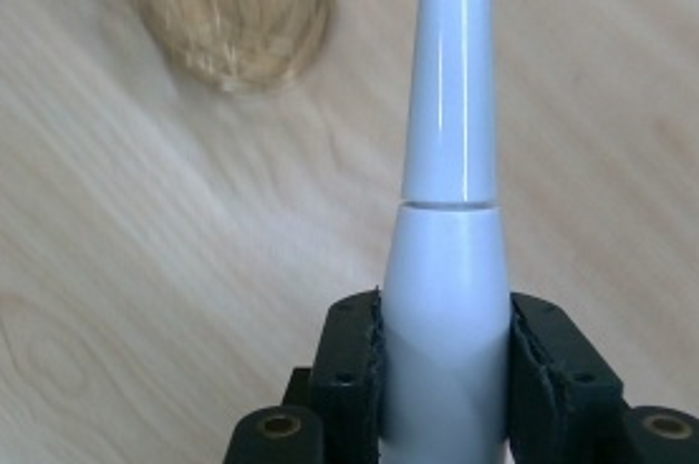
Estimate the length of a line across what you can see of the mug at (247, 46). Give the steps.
True span: about 6.0 cm
Opposite edges: (162, 46), (319, 46)
Apparent span = 319 - 162 = 157 px
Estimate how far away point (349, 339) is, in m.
0.086
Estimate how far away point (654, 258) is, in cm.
20.8
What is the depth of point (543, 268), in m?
0.204
